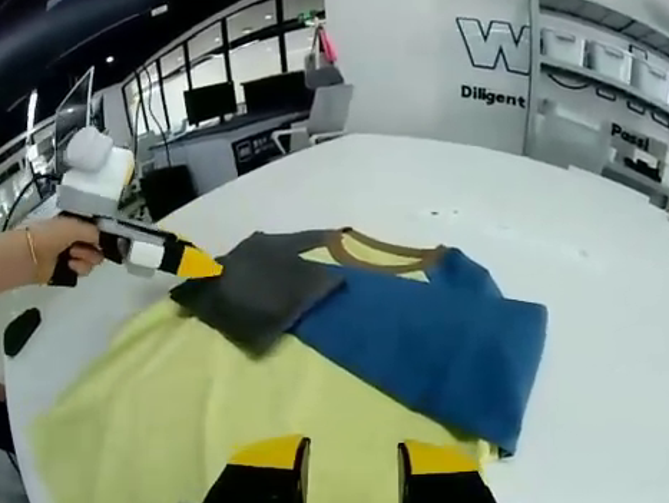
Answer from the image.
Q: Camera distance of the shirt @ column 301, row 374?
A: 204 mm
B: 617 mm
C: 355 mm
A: A
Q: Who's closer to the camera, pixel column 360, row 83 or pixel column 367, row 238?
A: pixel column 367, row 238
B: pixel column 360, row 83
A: A
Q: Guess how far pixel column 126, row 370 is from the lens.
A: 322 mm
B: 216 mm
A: B
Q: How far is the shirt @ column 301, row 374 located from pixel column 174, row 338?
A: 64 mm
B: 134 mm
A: B
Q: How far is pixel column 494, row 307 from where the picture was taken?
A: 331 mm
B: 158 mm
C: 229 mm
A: C
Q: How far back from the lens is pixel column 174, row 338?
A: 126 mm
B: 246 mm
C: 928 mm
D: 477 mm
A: B
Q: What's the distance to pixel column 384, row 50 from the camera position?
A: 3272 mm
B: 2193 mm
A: B
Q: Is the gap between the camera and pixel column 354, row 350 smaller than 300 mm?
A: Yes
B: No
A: A
